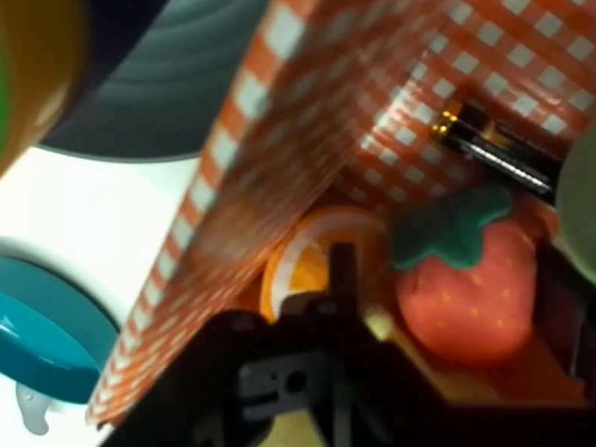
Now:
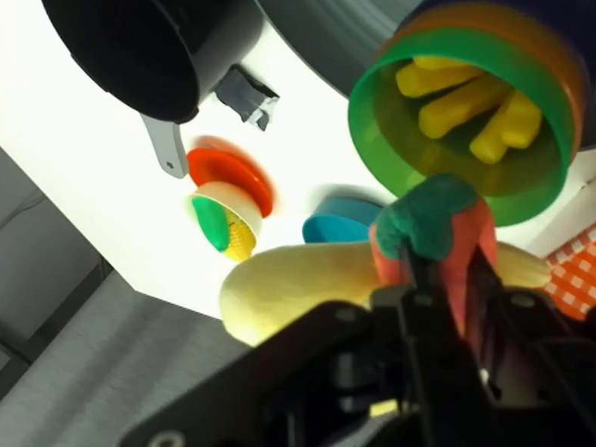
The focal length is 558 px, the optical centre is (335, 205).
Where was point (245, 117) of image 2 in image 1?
out of view
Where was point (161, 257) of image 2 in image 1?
out of view
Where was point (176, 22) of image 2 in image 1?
out of view
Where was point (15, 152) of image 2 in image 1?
out of view
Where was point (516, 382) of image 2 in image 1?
on the gripper
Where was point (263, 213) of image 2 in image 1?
out of view
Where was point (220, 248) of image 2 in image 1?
out of view
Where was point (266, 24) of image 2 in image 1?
out of view
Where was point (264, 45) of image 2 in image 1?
out of view
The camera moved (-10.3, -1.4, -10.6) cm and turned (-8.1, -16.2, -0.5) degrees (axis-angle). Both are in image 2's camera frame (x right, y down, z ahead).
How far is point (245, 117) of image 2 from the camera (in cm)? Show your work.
Match in image 1: out of view, so can't triangulate
Estimated depth ≈ 44.3 cm
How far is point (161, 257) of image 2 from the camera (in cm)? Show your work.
Match in image 1: out of view, so can't triangulate
Estimated depth ≈ 84.9 cm
